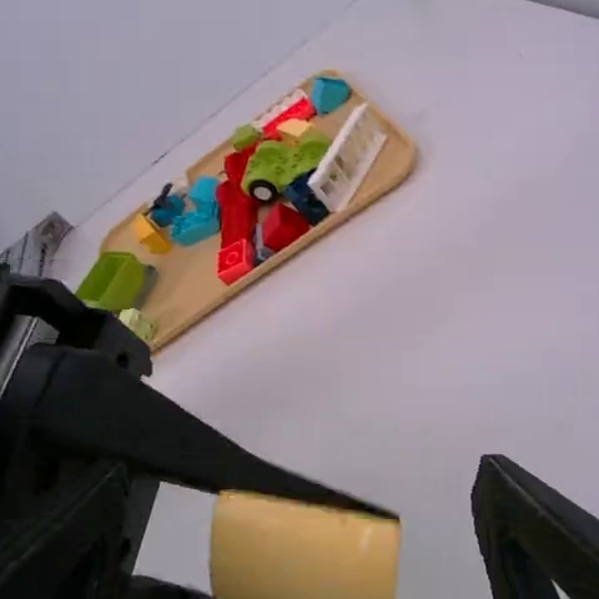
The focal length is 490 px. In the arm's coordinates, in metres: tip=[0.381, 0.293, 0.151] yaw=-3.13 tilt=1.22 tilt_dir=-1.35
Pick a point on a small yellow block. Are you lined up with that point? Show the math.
Small yellow block: pixel (306, 549)
Spot straight below the gripper: (331, 502)
Error right in the picture ≈ 0.002 m
Error up in the picture ≈ -0.013 m
Picture right, in the arm's axes = (cos(yaw), sin(yaw)) = (cos(-3.13), sin(-3.13)) = (-1.000, -0.012)
Picture up, in the arm's axes = (-sin(yaw), cos(yaw)) = (0.012, -1.000)
Move = error right × picture right + error up × picture up = 0.002 × (-1.000, -0.012) + (-0.013) × (0.012, -1.000) = (-0.002, 0.013) m
New position = tip + move = (0.381, 0.293) + (-0.002, 0.013) = (0.379, 0.306) m
Distance to move = √((-0.002)² + 0.013²) = 0.013 m
Lined up (within 0.02 m)? 0.013 < 0.02, so yes
